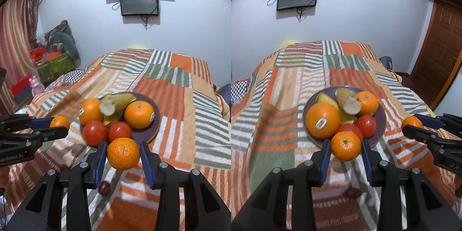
**Question:** Which is farther away in this picture, the spot at pixel <66, 175> or the green box at pixel <56, 66>?
**Answer:** The green box at pixel <56, 66>, it's more distant.

**Question:** Need to know how much deeper the plate at pixel <155, 128> is than the dark red plum at pixel <104, 187>. I need it in centimeters.
**Answer:** The plate at pixel <155, 128> is farther by 7.2 centimetres.

**Question:** How far is the green box at pixel <56, 66> from the plate at pixel <155, 128>? I need it in centimeters.
**Answer:** The distance is about 148.7 centimetres.

**Question:** distance camera the spot at pixel <78, 152>
I need it in centimeters.
**Answer:** Depth: 21.4 centimetres.

